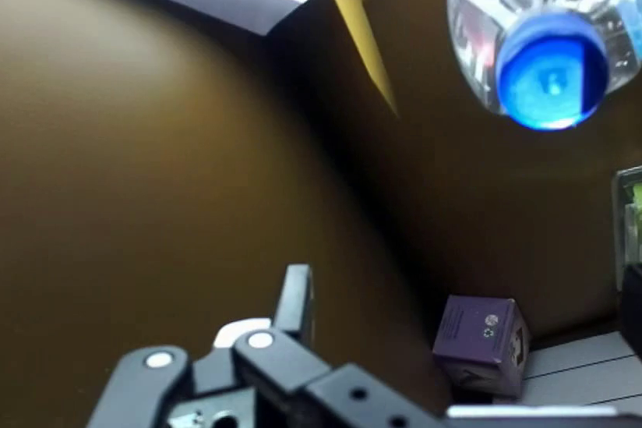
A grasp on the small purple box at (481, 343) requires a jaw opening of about 3.3 inches.
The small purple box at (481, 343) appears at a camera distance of 18.4 inches.
